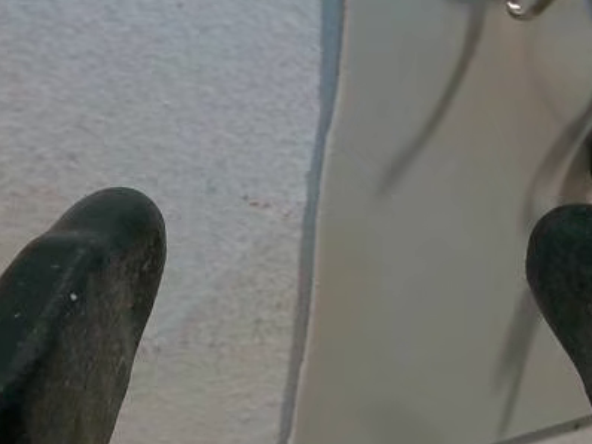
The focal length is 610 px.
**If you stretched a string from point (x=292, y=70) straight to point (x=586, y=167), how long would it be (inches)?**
4.6 in.

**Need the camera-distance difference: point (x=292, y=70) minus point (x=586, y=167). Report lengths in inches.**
-2.0 in.

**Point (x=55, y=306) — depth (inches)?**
2.6 in.

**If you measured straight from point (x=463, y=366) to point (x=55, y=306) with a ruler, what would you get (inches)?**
7.2 in.

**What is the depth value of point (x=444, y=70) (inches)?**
6.9 in.

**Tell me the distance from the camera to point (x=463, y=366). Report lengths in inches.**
8.8 in.

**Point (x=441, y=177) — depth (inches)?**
7.4 in.

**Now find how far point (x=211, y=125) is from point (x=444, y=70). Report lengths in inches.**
2.7 in.

